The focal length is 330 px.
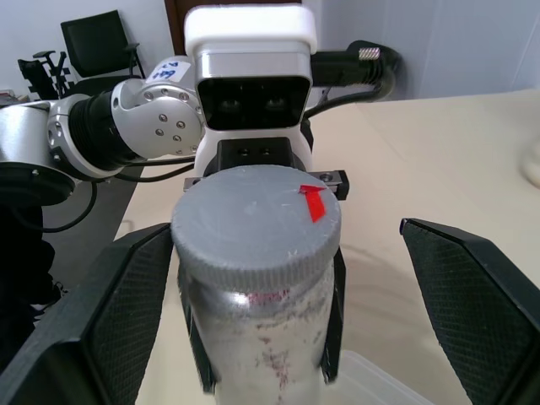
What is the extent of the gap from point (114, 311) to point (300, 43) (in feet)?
0.321

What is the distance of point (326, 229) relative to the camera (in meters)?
0.080

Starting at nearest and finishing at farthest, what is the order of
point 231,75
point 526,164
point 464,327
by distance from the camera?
1. point 464,327
2. point 231,75
3. point 526,164

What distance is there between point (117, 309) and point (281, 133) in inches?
4.16

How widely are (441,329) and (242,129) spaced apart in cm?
10.4

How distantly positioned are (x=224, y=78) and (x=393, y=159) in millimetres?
414

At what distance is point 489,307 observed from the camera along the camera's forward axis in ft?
0.214

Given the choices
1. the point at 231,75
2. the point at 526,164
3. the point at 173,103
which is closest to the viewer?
the point at 231,75

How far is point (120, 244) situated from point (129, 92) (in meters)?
0.175

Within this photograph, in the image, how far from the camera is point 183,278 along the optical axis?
8.7 centimetres

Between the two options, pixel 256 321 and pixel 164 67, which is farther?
pixel 164 67

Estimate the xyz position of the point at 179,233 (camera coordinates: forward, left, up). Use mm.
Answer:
(83, 21, -8)

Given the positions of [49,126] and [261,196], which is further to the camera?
[49,126]

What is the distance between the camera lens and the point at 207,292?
0.081 metres

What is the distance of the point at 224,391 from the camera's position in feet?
0.342

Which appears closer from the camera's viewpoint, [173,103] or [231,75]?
[231,75]

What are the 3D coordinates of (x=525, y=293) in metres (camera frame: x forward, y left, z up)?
(0.061, -0.049, -0.017)

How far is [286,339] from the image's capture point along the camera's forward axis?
8.7 centimetres

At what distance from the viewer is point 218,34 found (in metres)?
0.107

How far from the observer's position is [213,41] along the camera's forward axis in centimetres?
10.9

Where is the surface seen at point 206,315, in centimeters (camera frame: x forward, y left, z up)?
(8.6, 1.5, -3.0)

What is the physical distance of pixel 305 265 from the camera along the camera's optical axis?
0.241 feet
